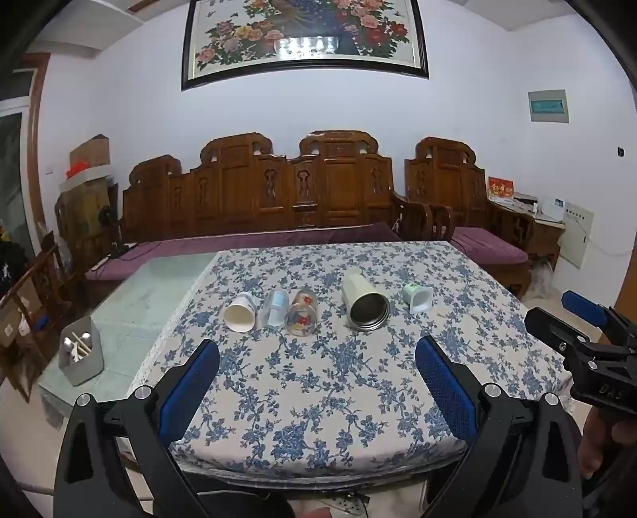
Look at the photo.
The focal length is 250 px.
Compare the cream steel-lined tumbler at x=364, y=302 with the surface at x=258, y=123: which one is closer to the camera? The cream steel-lined tumbler at x=364, y=302 is nearer the lens.
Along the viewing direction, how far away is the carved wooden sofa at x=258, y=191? Close to 153.5 centimeters.
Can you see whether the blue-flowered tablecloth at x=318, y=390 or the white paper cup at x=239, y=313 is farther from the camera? Farther: the white paper cup
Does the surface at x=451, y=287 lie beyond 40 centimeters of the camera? Yes.
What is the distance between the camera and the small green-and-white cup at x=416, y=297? Estimated at 54.1 centimeters.
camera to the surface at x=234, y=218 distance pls Roughly 156.5 centimeters.
